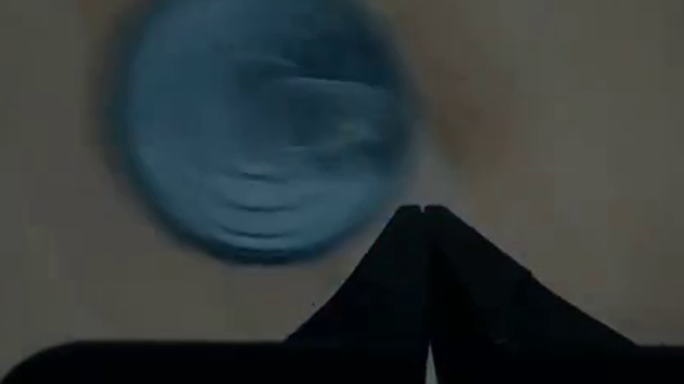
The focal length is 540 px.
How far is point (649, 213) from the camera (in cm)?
18.2
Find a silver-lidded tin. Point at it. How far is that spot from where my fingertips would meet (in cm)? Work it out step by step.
Where the fingertips would meet: at (422, 221), depth ≈ 10.9 cm
Silver-lidded tin: at (258, 112), depth ≈ 14.8 cm
Ahead = object depth - fingertip depth = 14.8 - 10.9 = 3.9 cm
Right of the fingertips ≈ -4.1 cm
Down from the fingertips ≈ -2.3 cm
Straight-line distance = sqrt(ahead^2 + right^2 + down^2) = sqrt(3.9^2 + (-4.1)^2 + (-2.3)^2) = 6.1 cm
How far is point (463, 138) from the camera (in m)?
0.179
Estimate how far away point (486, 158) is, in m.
0.180
